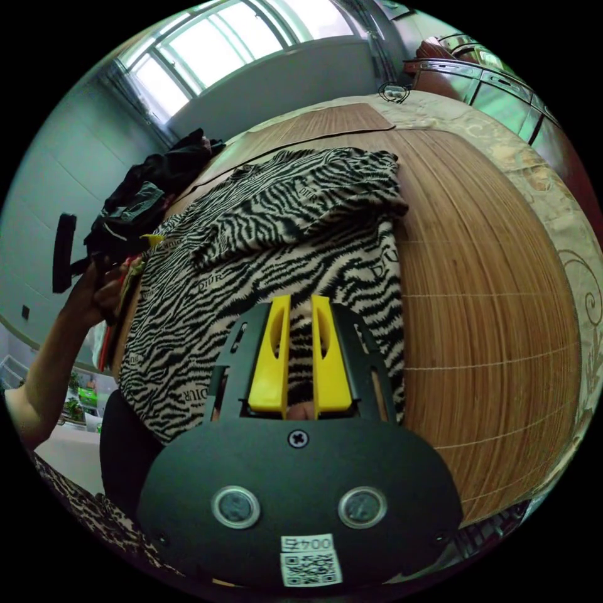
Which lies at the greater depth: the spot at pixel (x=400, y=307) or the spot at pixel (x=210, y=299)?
The spot at pixel (x=210, y=299)
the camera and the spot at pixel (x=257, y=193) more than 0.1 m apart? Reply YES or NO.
YES
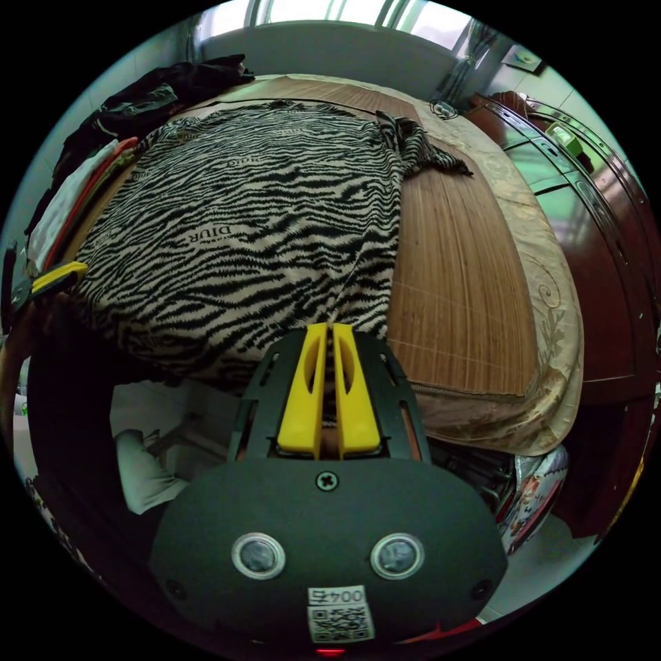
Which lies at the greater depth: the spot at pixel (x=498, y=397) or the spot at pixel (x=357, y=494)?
The spot at pixel (x=498, y=397)
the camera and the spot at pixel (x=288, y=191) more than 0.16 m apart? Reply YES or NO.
YES
